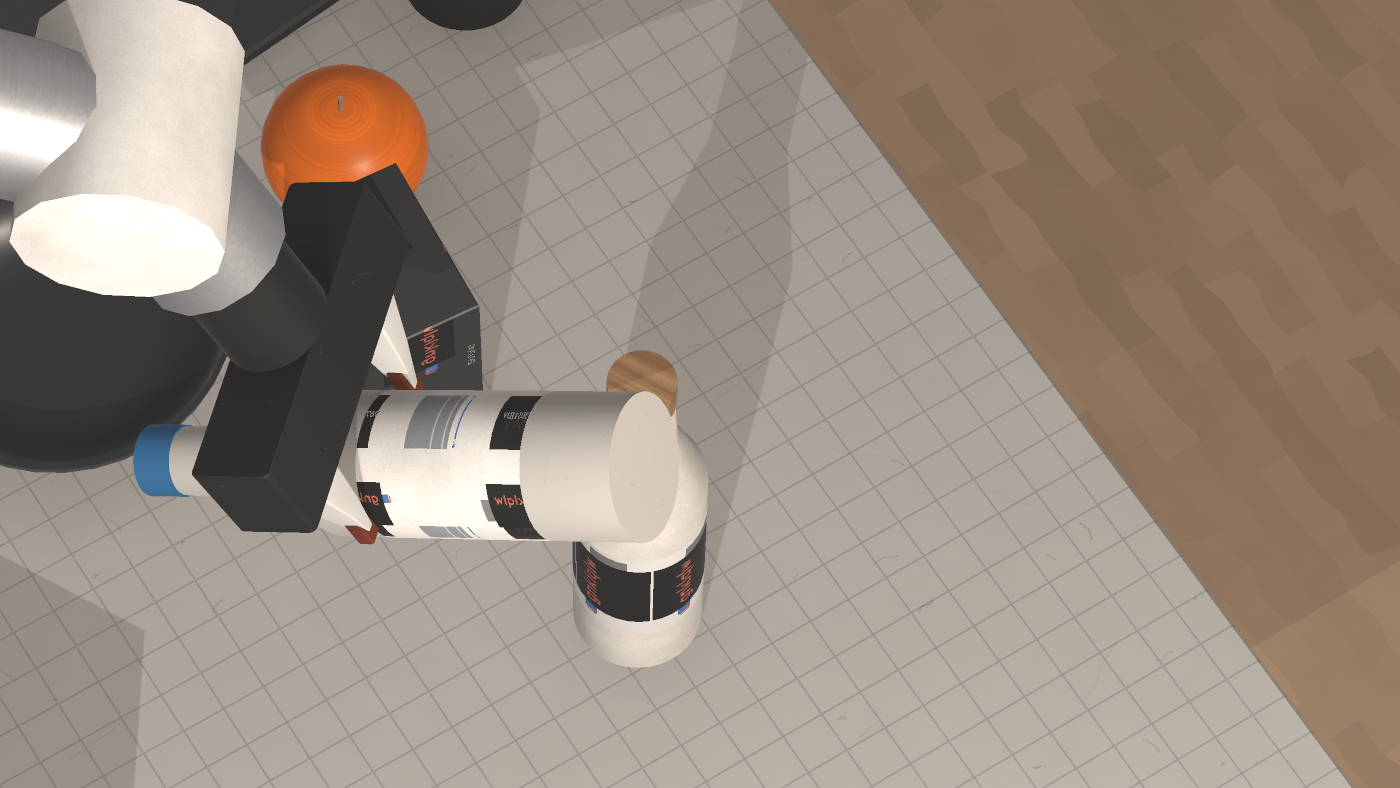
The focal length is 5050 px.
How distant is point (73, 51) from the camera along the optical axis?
6.078ft

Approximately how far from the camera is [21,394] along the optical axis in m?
2.383

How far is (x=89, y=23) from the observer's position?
185.9 cm

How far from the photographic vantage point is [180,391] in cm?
237.3

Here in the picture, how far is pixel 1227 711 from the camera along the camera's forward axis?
7.628ft

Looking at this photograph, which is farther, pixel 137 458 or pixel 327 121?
pixel 327 121

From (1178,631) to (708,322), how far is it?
0.270m

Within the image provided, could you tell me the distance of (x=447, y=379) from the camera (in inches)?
91.28

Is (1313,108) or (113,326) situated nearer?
(113,326)

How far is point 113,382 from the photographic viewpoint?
2.386 metres

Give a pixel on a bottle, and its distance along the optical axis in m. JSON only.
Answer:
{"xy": [483, 464], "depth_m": 1.997}

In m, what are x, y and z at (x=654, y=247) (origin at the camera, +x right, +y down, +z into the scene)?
(-0.022, -0.070, 2.429)

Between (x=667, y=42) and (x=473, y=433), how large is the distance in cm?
52.0

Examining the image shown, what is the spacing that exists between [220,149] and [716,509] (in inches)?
22.00

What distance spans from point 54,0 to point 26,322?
0.575ft

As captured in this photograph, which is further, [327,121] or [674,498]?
[327,121]

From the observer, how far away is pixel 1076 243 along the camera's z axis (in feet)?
10.352

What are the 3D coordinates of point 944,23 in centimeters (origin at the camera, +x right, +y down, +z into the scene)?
(15.6, -23.7, 322.6)
